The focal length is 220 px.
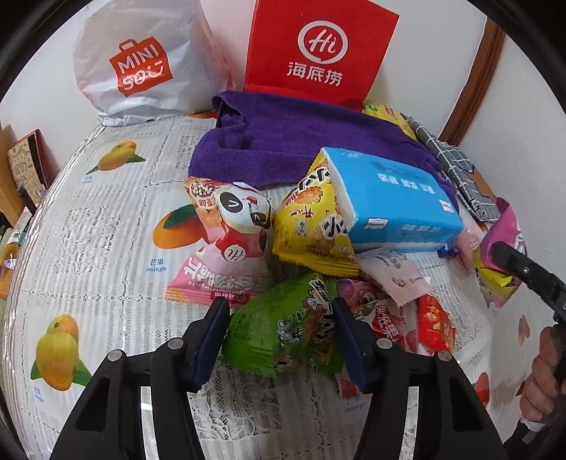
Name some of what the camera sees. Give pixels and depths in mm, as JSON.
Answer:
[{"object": "table", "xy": [106, 219], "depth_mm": 158}, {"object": "blue tissue pack", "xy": [396, 202], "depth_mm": 151}]

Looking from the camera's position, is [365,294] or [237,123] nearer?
[365,294]

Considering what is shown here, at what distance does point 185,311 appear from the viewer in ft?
0.438

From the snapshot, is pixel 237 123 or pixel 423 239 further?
pixel 237 123

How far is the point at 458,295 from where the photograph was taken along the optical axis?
0.186 meters

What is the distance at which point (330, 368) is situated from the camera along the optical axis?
0.325 ft

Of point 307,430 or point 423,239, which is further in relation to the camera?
point 423,239

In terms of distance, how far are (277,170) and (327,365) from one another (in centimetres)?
16.8

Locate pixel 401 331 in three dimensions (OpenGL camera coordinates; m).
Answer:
(0.077, -0.054, -0.114)

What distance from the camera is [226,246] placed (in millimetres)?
113

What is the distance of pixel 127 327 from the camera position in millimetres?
116

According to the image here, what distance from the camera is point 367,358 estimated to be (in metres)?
0.064

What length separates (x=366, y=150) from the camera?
12.37 inches

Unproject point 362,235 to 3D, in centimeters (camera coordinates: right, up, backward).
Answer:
(6.1, 0.8, -15.2)

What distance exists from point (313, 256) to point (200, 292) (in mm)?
72

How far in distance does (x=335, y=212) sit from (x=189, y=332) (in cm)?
9.8

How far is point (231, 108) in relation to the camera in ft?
0.886

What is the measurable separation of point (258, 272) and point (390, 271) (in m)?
0.090
